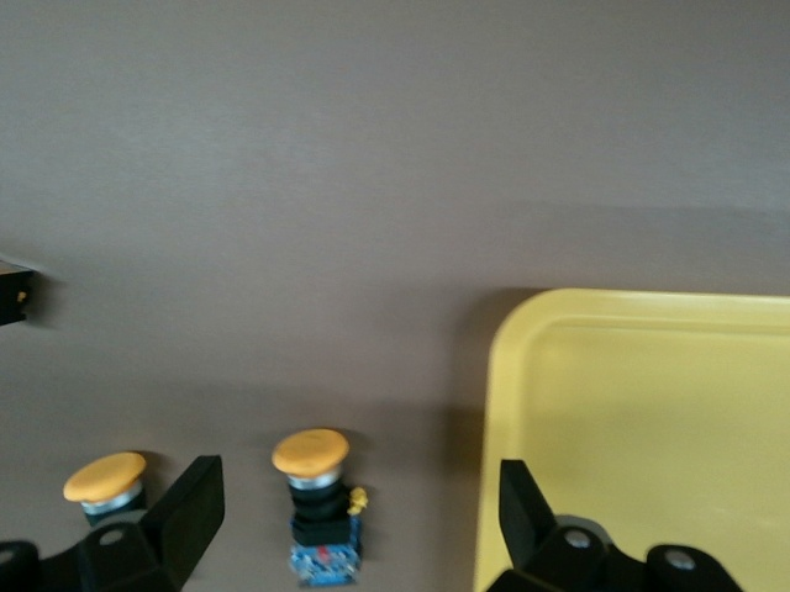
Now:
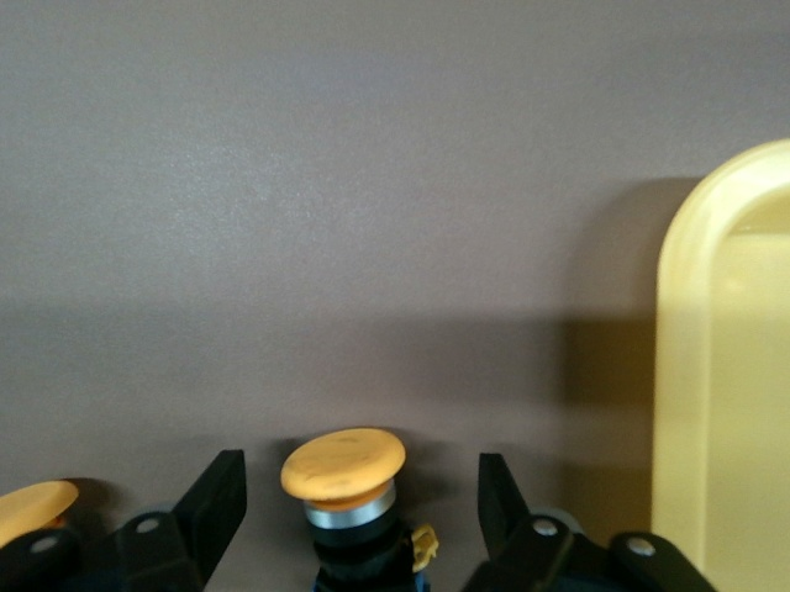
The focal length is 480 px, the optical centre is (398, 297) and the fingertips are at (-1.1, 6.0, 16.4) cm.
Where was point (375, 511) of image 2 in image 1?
[328, 481]
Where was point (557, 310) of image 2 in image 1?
[441, 386]
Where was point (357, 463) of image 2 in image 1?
[318, 453]
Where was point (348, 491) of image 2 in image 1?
[312, 469]
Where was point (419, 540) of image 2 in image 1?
[353, 495]
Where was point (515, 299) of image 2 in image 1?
[416, 372]
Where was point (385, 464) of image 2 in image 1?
[335, 455]
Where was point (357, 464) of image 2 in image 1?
[318, 453]
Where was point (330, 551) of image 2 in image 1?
[301, 502]
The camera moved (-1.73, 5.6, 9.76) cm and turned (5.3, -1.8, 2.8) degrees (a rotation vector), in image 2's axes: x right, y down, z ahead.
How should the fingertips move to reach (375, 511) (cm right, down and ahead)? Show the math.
Same point in image 1: (328, 481)
Lens distortion: small
Without the rotation = (328, 481) rotated by (-5.3, 1.8, -2.8) degrees = (351, 536)
Disparity in y = 536 - 511 = 25 px
Pixels from centre = 536 - 297 = 239 px
Depth = (focal length * move down - pixels from centre * move ahead) / disparity = (480 * 5.6 - 239 * 9.76) / 25 = (2688 - 2332.64) / 25 = 355.36 / 25 = 14.2 cm
Right of the camera = (x - centre x) * depth / focal length = (375 - 398) * 14.2 / 480 = -0.7 cm
Down from the camera = (y - centre y) * depth / focal length = (511 - 297) * 14.2 / 480 = 6.3 cm
From the fingertips = (right, down, depth) - fingertips = (-0.7, 6.3, 14.2) - (-1.1, 6.0, 16.4) = (0.4, 0.3, -2.2) cm
Is that point where the fingertips would close? yes
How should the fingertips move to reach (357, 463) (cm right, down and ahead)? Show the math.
Same point in image 1: (318, 453)
Lens distortion: small
Without the rotation = (318, 453) rotated by (-5.3, 1.8, -2.8) degrees = (340, 506)
Disparity in y = 506 - 463 = 43 px
Pixels from centre = 506 - 297 = 209 px
Depth = (focal length * move down - pixels from centre * move ahead) / disparity = (480 * 5.6 - 209 * 9.76) / 43 = (2688 - 2039.84) / 43 = 648.16 / 43 = 15.1 cm
Right of the camera = (x - centre x) * depth / focal length = (357 - 398) * 15.1 / 480 = -1.3 cm
Down from the camera = (y - centre y) * depth / focal length = (463 - 297) * 15.1 / 480 = 5.2 cm
From the fingertips = (right, down, depth) - fingertips = (-1.3, 5.2, 15.1) - (-1.1, 6.0, 16.4) = (-0.2, -0.8, -1.3) cm
Is that point where the fingertips would close? yes
